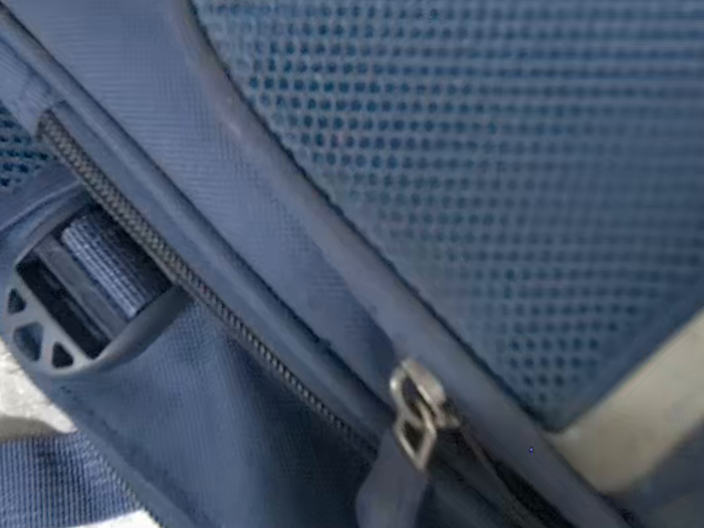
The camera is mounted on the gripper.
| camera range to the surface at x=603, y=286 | 93 millimeters |
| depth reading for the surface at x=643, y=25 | 91 millimeters |
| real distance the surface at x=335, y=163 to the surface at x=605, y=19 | 40 millimeters |
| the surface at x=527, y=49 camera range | 93 millimeters |
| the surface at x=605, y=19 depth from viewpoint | 91 millimeters |
